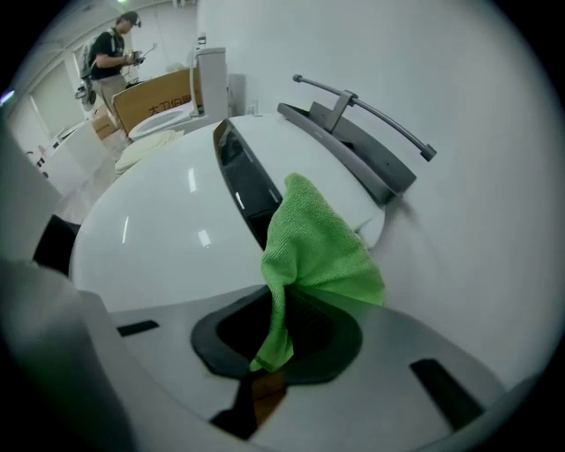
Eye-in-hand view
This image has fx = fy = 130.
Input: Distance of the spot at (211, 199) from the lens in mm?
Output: 151
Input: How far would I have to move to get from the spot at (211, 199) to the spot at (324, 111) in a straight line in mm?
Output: 307
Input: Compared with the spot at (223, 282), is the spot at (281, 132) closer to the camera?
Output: no
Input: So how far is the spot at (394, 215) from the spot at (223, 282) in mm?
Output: 285
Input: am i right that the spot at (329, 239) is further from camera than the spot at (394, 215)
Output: no
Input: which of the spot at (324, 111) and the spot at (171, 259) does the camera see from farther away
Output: spot at (324, 111)
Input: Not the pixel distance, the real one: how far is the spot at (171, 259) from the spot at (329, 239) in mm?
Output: 161
